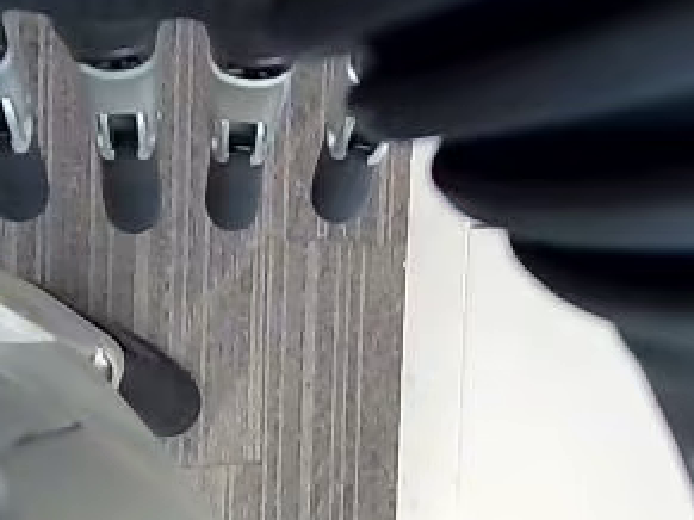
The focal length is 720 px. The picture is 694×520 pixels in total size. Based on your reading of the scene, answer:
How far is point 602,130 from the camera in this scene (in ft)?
0.23

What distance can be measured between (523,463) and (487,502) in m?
0.06

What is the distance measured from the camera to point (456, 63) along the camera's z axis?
0.07 m

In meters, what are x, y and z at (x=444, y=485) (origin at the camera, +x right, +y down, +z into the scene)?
(0.089, 0.212, 0.706)

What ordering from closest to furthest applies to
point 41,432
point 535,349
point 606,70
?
point 606,70
point 41,432
point 535,349

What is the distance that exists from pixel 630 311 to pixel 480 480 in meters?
0.61

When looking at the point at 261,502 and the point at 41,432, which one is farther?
the point at 261,502

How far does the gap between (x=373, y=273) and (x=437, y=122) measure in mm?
647

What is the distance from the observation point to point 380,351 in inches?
28.90

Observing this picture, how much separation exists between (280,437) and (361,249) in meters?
0.20

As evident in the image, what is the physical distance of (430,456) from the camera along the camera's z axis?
0.73 m

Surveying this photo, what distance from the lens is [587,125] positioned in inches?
2.77

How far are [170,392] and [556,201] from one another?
0.58 meters

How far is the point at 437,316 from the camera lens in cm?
70.8

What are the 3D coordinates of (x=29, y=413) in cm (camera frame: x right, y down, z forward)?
(-6.7, 3.3, 14.8)

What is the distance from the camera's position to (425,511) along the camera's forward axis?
0.73 meters

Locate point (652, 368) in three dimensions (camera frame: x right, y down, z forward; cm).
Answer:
(3.5, 1.2, 8.8)

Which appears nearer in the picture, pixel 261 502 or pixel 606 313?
pixel 606 313

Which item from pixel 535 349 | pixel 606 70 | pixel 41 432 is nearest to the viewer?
pixel 606 70

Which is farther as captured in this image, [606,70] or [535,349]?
[535,349]

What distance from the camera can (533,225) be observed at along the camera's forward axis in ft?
0.26

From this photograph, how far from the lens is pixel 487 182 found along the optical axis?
8.0 centimetres

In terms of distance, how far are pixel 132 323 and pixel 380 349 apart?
24.9cm
